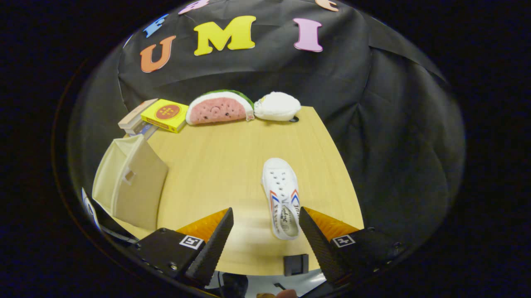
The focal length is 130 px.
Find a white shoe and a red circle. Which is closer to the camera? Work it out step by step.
White shoe: pixel (282, 196), depth ≈ 25.3 cm
Red circle: pixel (165, 115), depth ≈ 47.2 cm
Depths: 25.3 < 47.2
Closer to the camera: white shoe
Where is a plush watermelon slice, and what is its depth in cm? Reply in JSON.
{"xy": [219, 108], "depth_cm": 48.3}
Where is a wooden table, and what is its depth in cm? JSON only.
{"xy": [215, 165], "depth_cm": 37.6}
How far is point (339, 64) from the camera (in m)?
0.566
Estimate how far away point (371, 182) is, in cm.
63.0
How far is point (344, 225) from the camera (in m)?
0.088
